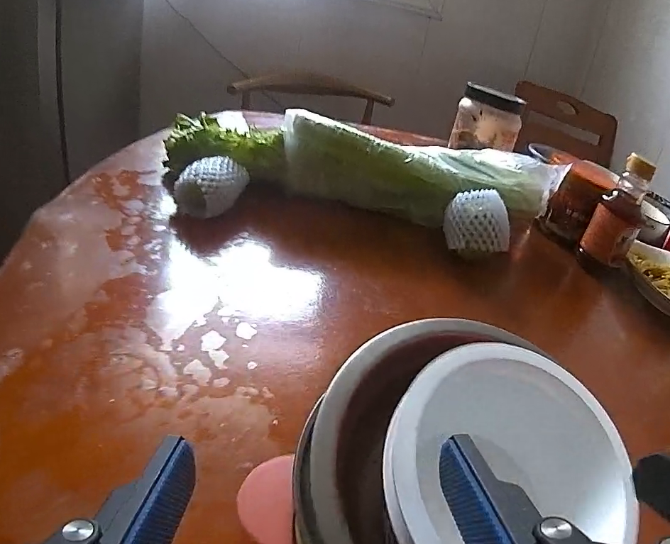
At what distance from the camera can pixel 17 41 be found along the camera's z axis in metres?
0.53

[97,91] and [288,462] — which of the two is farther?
[97,91]

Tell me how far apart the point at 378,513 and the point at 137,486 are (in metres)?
0.08

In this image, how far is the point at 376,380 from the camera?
158 millimetres

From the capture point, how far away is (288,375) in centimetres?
25.5

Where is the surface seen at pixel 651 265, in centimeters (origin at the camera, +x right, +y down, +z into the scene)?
(42.3, -2.3, 47.1)

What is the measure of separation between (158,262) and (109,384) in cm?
12.4

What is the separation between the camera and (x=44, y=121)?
64.4cm

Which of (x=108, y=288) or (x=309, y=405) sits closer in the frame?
(x=309, y=405)

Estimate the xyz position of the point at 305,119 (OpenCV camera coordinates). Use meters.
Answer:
(-0.027, -0.146, 0.398)

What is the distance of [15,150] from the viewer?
0.65m

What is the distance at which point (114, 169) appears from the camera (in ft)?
1.49

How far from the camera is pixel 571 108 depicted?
124.0 cm

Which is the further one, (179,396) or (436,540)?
(179,396)

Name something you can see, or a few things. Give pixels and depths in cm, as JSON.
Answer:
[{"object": "worktop", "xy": [155, 329], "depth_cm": 26.5}]

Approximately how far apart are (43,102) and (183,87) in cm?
66.5

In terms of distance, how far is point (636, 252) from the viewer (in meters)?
0.50

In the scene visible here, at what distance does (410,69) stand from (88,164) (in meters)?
1.01
